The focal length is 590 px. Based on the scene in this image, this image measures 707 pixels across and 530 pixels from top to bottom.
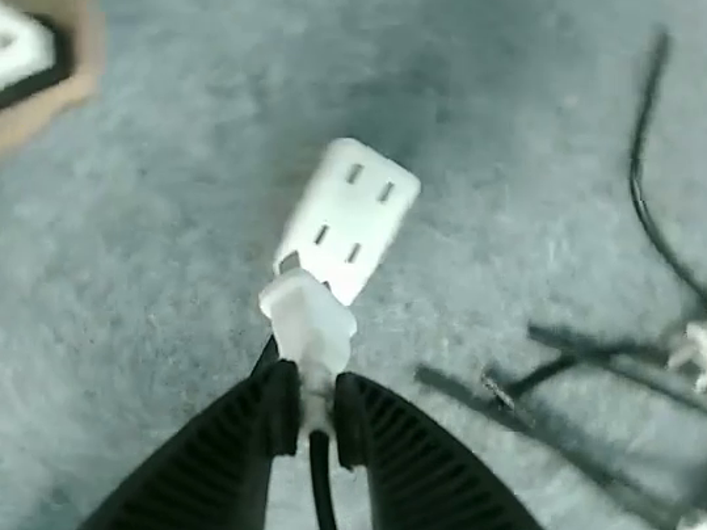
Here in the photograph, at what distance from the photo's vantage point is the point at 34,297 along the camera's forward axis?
184 mm

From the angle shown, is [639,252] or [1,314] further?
[639,252]

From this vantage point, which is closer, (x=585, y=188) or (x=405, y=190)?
(x=405, y=190)

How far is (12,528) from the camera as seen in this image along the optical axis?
19.4cm

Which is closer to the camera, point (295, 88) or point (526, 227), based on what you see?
point (295, 88)

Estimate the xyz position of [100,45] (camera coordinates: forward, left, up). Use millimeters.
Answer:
(176, 75, 65)

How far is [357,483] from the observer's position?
222 mm

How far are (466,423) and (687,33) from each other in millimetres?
168

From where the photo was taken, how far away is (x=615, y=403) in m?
0.242

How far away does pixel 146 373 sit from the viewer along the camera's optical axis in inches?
7.73

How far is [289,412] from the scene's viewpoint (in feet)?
0.371

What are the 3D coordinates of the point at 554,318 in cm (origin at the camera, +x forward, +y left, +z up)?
(22.8, -7.8, -2.1)

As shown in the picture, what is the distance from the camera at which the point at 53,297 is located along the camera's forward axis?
18.5 centimetres

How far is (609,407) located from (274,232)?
154mm

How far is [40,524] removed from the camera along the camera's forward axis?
0.195 meters

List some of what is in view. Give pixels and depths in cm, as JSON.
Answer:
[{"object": "white outlet block", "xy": [346, 219], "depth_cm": 18.4}, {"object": "white two-prong plug", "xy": [307, 319], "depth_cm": 12.9}]

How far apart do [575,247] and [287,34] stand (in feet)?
0.425

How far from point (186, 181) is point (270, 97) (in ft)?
0.124
